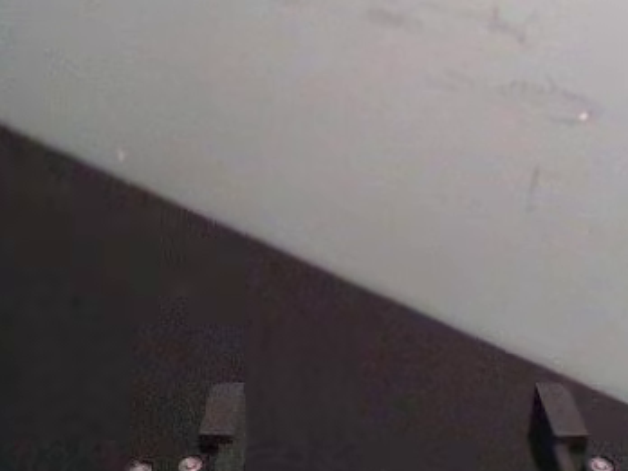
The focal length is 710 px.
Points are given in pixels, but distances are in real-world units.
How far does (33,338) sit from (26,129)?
0.212 metres

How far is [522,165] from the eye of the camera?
39.9 centimetres

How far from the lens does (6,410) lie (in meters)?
0.309

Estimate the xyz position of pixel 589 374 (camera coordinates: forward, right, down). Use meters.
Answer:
(0.439, 0.171, 0.086)

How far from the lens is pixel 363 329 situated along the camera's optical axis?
1.357 ft

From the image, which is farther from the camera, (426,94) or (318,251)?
(318,251)

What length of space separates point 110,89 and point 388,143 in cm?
18.8

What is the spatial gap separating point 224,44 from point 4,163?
15.6 cm

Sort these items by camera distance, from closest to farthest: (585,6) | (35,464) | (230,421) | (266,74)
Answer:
1. (230,421)
2. (35,464)
3. (585,6)
4. (266,74)

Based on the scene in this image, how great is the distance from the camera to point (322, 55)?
0.410 meters

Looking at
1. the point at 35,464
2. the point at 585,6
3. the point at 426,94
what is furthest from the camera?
the point at 426,94

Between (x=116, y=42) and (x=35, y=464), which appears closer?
(x=35, y=464)

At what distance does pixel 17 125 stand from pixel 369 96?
0.842 feet

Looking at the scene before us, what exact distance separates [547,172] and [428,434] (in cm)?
15.8

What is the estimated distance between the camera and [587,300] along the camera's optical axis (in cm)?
42.0

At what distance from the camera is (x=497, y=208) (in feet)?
1.361

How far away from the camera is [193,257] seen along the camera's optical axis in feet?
1.393

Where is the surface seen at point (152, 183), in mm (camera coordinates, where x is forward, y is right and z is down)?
(487, -108, -36)

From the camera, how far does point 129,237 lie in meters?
0.424

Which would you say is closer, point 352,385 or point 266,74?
point 352,385

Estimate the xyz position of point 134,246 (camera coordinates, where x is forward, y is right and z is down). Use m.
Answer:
(0.417, -0.103, 0.006)

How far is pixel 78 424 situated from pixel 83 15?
0.866 ft

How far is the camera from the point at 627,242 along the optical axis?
1.302 ft
